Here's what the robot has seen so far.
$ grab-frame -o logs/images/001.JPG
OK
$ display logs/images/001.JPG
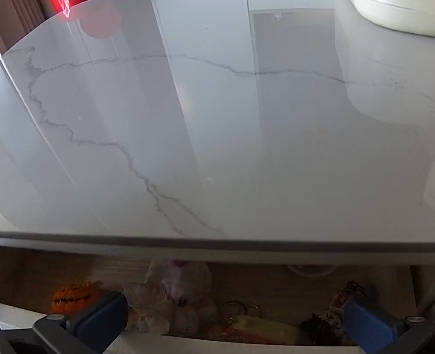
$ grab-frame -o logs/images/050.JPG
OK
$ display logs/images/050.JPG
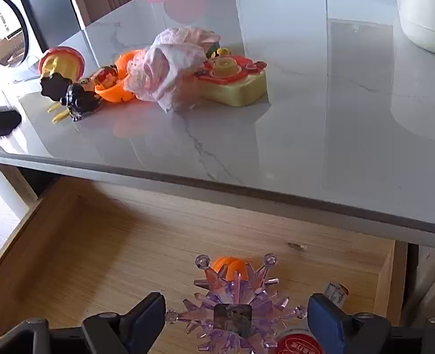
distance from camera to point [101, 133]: 0.234 m.
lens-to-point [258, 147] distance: 0.204 m.
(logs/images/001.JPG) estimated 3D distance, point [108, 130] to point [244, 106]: 0.085 m.
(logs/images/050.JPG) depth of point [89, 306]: 0.314 m.
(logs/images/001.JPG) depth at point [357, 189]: 0.140 m.
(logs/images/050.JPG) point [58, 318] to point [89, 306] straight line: 0.040 m.
